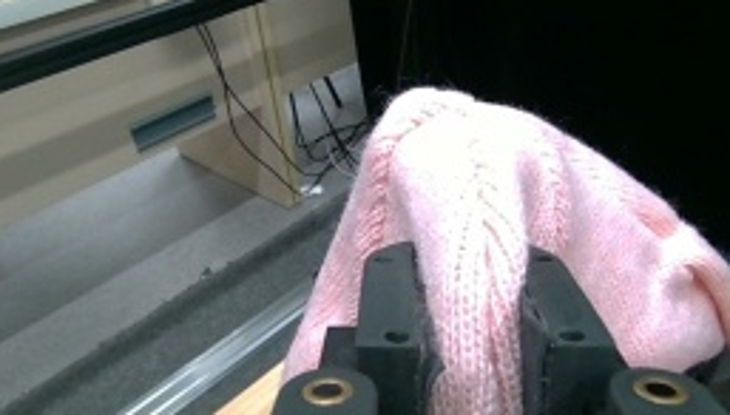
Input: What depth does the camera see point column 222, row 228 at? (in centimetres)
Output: 172 cm
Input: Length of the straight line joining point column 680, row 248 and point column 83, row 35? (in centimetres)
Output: 92 cm
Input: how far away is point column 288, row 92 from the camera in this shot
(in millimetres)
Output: 1660 mm
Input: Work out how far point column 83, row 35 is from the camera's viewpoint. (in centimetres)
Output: 91 cm
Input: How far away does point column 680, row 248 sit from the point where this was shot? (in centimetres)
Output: 16 cm
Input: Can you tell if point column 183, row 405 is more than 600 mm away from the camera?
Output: yes
